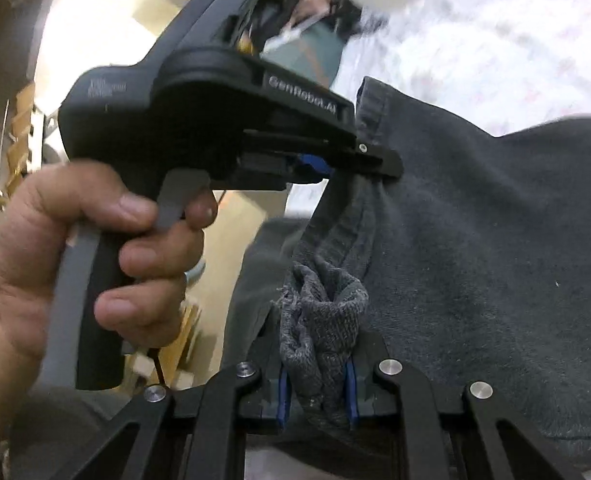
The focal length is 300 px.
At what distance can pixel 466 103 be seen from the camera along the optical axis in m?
0.351

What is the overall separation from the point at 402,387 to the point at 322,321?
33mm

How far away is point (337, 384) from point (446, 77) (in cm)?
52.3

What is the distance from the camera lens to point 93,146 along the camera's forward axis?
9.3cm

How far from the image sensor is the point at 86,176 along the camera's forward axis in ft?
0.295

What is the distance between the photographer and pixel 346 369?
0.275 feet

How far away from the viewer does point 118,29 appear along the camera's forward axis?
2.063 metres

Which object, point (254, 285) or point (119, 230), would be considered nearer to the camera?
point (119, 230)

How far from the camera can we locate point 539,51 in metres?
0.273

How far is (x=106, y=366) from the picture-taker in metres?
0.100

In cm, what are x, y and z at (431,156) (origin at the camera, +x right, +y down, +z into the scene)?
(7.9, -4.9, 15.7)

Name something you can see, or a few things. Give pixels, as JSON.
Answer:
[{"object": "sheet", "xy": [545, 50]}, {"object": "pants", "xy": [522, 278]}]

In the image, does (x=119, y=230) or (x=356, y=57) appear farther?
(x=356, y=57)

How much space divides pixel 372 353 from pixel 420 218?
0.277 ft

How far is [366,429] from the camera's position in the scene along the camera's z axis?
0.064 m

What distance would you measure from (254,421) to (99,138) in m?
0.108

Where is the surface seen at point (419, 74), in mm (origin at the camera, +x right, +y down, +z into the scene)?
(241, -330, 486)
